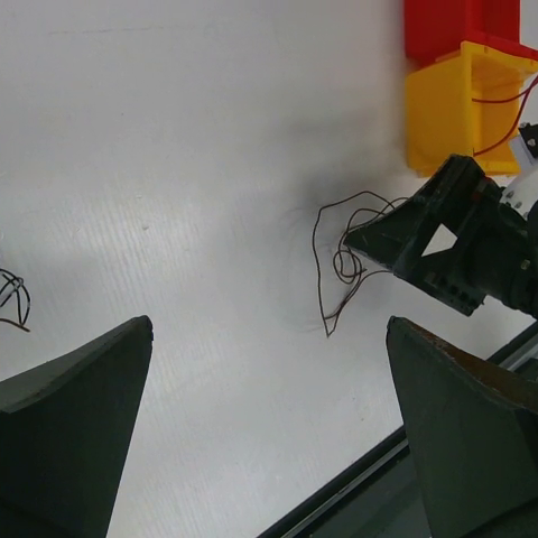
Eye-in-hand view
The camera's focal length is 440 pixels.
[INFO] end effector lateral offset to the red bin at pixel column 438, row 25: right by 16.5 centimeters
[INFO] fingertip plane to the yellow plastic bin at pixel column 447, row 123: 30.9 centimeters
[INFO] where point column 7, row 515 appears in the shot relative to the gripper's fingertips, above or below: below
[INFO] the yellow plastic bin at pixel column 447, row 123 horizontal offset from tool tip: right by 17.4 centimeters
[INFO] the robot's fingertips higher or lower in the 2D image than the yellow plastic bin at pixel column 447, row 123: lower
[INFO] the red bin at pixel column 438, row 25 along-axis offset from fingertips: 38.3 centimeters
